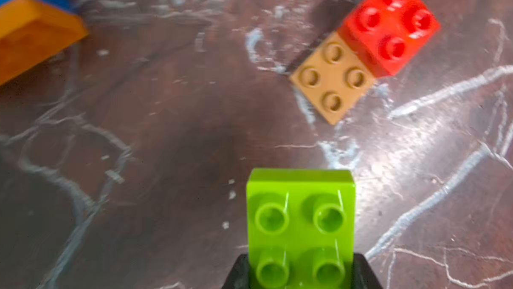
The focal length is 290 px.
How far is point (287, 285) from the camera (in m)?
0.083
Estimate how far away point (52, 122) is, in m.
0.142
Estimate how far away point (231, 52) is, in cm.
14.9
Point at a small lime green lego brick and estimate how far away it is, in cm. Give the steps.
Location: (298, 203)
Edge pixels: (250, 264), (352, 264)
Size in the image = 352 - 250 = 102 px
True size ≈ 2.9 cm
Distance from the camera = focal length · true size / size in the image = 290 · 2.9 / 102 = 8.2 cm
